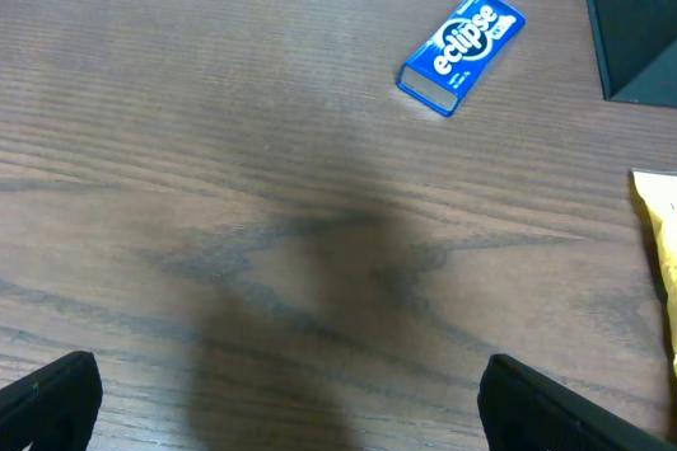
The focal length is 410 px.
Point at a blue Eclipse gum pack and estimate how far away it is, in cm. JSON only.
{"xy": [438, 76], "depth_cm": 22.6}
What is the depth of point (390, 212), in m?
0.219
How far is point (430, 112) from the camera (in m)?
0.243
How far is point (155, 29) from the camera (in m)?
0.266
